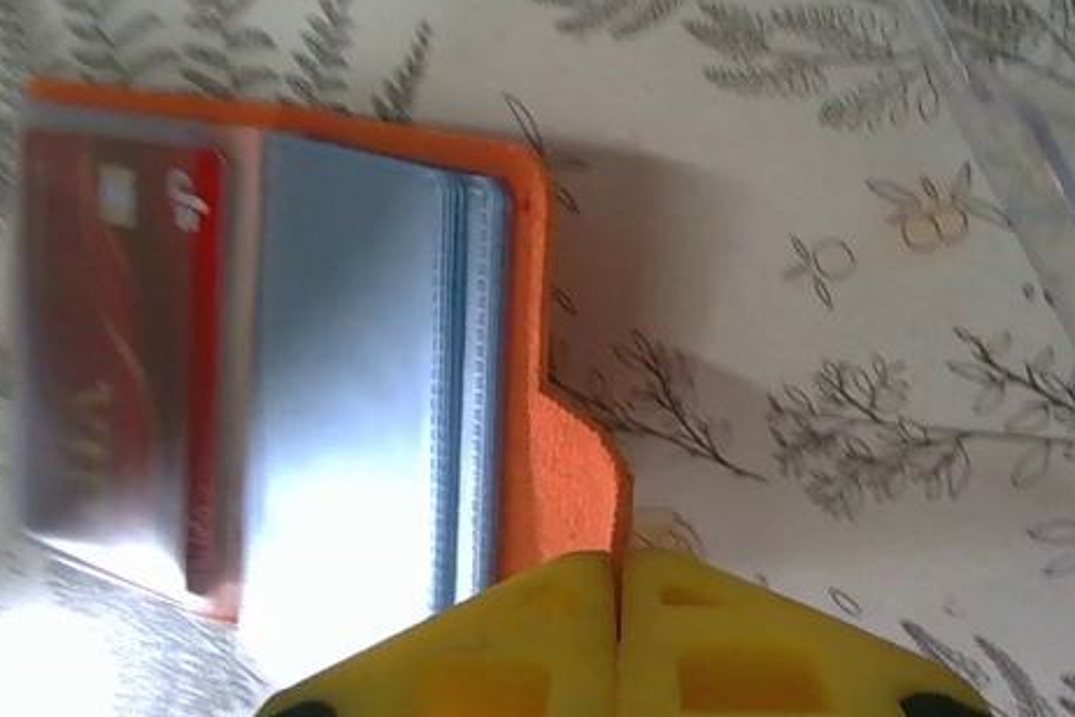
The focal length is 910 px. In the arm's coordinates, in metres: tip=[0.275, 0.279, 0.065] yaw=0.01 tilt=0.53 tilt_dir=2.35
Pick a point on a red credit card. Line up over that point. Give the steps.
Red credit card: pixel (124, 217)
Going straight down, the gripper lands at: (739, 457)
Gap right in the image ≈ -0.115 m
Gap up in the image ≈ 0.038 m
Image right, in the arm's axes = (cos(yaw), sin(yaw)) = (cos(0.01), sin(0.01)) = (1.000, 0.010)
Image up, in the arm's axes = (-sin(yaw), cos(yaw)) = (-0.010, 1.000)
Move = gap right · image right + gap up · image up = -0.115 · (1.000, 0.010) + 0.038 · (-0.010, 1.000) = (-0.115, 0.037) m
Goal = tip + move = (0.275, 0.279) + (-0.115, 0.037) = (0.160, 0.316) m
Length of the move = √((-0.115)² + 0.037²) = 0.121 m
Lined up to begin with (within 0.02 m)? 0.121 ≥ 0.02, so no
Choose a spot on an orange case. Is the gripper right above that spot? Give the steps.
Orange case: pixel (564, 478)
Going straight down, the gripper lands at: (739, 457)
Gap right in the image ≈ -0.019 m
Gap up in the image ≈ 0.002 m
Image right, in the arm's axes = (cos(yaw), sin(yaw)) = (cos(0.01), sin(0.01)) = (1.000, 0.010)
Image up, in the arm's axes = (-sin(yaw), cos(yaw)) = (-0.010, 1.000)
Move = gap right · image right + gap up · image up = -0.019 · (1.000, 0.010) + 0.002 · (-0.010, 1.000) = (-0.019, 0.002) m
Goal = tip + move = (0.275, 0.279) + (-0.019, 0.002) = (0.256, 0.281) m
Length of the move = √((-0.019)² + 0.002²) = 0.019 m
Lined up (within 0.02 m)? 0.019 < 0.02, so yes
